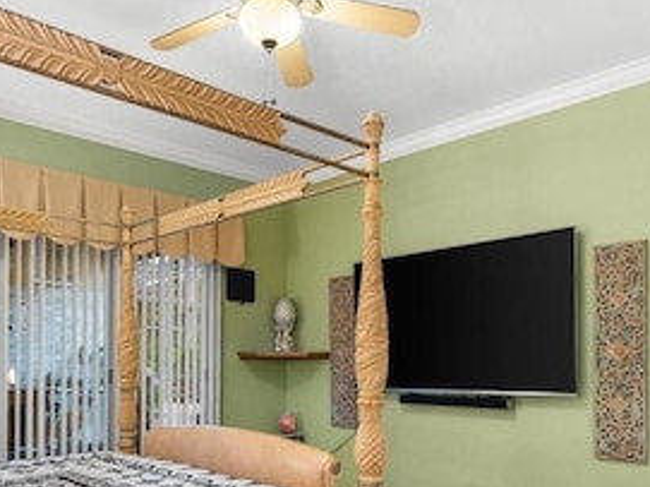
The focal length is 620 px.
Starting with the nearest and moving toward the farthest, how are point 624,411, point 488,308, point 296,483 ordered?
point 296,483
point 624,411
point 488,308

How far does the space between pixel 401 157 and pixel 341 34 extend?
1.50 metres

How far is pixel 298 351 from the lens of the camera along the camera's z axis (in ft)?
16.2

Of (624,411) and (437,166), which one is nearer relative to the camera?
(624,411)

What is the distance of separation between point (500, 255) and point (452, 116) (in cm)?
98

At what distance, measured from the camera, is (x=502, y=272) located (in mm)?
3825

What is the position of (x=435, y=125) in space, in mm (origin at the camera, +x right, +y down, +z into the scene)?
(740, -739, 4354)

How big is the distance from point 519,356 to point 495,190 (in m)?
1.07

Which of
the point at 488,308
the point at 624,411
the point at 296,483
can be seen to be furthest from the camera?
the point at 488,308

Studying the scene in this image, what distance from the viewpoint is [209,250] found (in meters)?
4.65

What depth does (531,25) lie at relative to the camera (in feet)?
10.3

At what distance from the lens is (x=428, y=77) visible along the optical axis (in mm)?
3666

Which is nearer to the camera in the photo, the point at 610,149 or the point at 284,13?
the point at 284,13

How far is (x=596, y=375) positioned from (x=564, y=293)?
0.49m

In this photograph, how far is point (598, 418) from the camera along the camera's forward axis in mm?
3349

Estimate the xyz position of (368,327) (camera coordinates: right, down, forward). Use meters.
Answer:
(0.16, 0.32, 2.25)

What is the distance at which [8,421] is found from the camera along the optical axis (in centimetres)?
350

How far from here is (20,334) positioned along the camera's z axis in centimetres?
367

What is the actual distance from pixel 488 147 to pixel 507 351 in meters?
1.32

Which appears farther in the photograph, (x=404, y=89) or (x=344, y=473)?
(x=344, y=473)

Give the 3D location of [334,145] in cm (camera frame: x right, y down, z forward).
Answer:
(7, -66, 465)

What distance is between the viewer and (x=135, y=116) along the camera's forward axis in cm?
410

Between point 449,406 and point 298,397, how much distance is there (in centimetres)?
144
